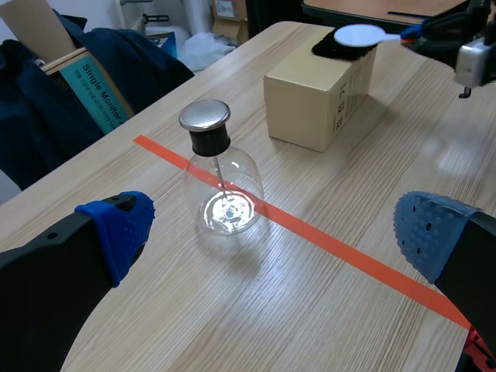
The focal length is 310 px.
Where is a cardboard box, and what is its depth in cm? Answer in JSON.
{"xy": [317, 97], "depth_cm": 38.9}
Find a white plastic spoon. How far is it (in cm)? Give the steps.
Location: (364, 35)
Opposite edges: (333, 35), (399, 35)
Size in the image = 399 - 333 = 66 px
Real size: about 9.2 cm
Distance from the camera = focal length * real size / size in the image = 310 * 9.2 / 66 = 43.2 cm
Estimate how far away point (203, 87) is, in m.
0.622
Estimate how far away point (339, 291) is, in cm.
31.5
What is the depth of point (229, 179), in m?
0.334
